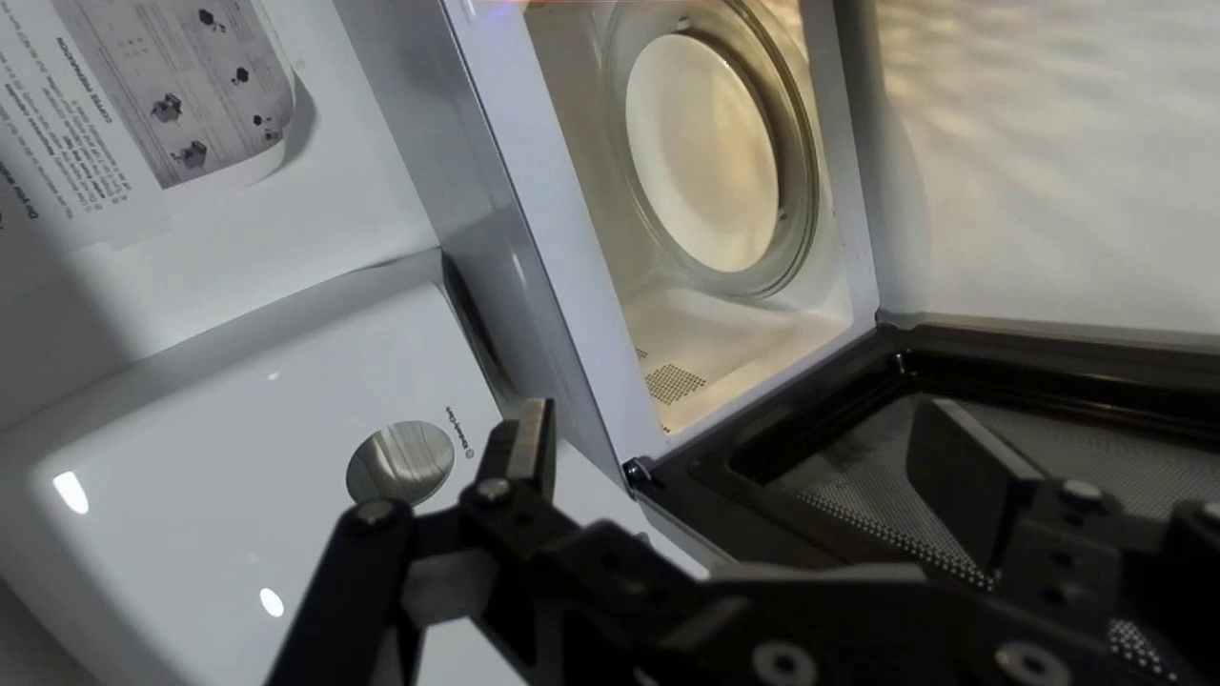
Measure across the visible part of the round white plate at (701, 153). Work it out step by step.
Actual span ≈ 19.2 cm
Opposite edges: (659, 36), (744, 268)
Span in the image = √((744 - 659)² + (268 - 36)²) = 247 px
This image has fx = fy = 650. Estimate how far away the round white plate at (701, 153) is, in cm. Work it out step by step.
Distance from the camera = focal length · actual span / span in the image = 650 · 19.2 / 247 = 50.5 cm
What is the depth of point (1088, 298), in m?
0.367
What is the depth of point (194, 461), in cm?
45.1
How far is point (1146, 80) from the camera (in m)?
0.299
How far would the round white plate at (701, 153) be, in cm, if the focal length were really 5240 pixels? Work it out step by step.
Distance from the camera = focal length · actual span / span in the image = 5240 · 19.2 / 247 = 407.3 cm
